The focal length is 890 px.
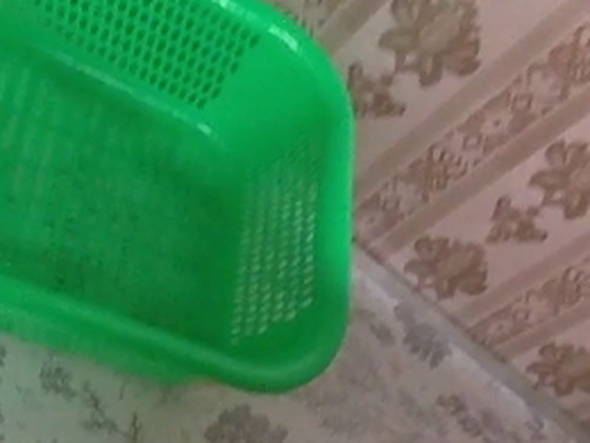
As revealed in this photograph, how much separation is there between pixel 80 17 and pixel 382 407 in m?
0.321

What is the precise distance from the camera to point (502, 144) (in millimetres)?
597

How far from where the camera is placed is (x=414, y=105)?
1.977 feet

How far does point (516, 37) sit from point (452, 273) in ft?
0.690

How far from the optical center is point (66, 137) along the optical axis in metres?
0.564

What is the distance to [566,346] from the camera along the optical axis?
0.699 metres

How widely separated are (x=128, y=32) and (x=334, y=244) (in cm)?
19.4

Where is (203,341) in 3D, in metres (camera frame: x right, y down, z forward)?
(-0.055, 0.074, 0.543)

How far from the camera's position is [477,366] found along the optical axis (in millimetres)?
684

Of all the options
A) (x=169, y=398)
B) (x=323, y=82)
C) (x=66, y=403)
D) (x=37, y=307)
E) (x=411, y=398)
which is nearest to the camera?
(x=37, y=307)

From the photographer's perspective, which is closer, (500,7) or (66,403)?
(66,403)

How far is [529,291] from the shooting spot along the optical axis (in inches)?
26.52

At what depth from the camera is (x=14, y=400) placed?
0.467 m

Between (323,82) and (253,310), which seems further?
(323,82)

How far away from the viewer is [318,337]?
0.477 meters

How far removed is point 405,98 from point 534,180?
106mm

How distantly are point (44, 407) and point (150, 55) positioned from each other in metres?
0.240

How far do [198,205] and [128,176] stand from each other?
50 millimetres

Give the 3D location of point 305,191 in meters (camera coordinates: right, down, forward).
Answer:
(0.007, -0.018, 0.555)

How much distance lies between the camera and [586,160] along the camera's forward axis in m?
0.582

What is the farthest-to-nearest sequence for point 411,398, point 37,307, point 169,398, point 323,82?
point 411,398
point 323,82
point 169,398
point 37,307

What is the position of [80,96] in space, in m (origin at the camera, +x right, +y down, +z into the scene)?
(-0.135, -0.078, 0.585)

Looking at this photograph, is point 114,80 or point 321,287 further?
point 114,80
